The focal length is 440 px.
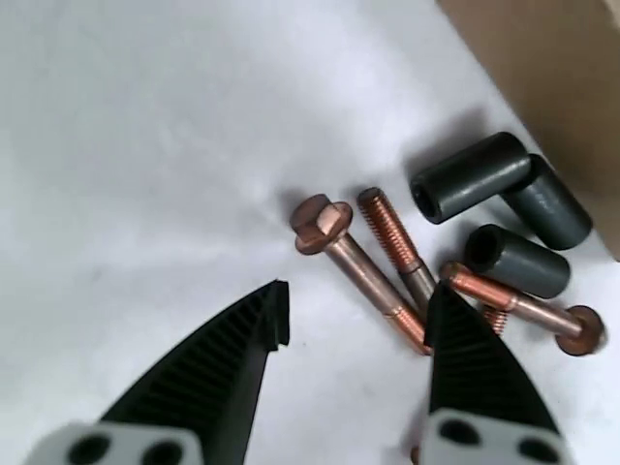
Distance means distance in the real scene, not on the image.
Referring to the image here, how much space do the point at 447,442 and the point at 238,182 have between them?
9.0cm

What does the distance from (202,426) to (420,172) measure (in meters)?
0.100

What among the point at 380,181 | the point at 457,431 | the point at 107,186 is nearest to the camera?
the point at 457,431

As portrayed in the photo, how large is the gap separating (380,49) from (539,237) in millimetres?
87

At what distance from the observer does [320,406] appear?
160 mm

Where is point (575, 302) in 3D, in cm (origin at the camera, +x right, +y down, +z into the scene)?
(11.1, 2.9, 18.4)

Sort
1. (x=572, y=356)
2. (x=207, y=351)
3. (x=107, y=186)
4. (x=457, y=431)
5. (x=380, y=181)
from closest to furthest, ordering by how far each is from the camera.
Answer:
(x=457, y=431) < (x=207, y=351) < (x=107, y=186) < (x=380, y=181) < (x=572, y=356)

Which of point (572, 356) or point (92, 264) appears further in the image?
point (572, 356)

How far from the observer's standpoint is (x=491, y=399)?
0.278ft

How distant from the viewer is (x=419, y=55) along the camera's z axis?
14.1 centimetres

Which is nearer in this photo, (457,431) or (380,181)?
(457,431)

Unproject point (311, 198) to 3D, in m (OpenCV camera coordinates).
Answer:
(0.000, -0.011, 0.135)

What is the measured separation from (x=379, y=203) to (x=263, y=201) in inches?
1.44

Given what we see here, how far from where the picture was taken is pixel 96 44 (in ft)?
0.375

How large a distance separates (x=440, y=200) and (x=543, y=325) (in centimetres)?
7.6

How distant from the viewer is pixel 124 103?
4.70 inches

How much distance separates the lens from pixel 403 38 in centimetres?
13.8

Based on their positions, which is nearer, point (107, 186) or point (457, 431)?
point (457, 431)

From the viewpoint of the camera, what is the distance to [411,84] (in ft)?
0.465

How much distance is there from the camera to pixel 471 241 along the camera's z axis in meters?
0.159

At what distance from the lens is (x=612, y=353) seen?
0.653 ft

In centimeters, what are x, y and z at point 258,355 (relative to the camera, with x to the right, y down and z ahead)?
(-1.3, 3.0, 10.8)
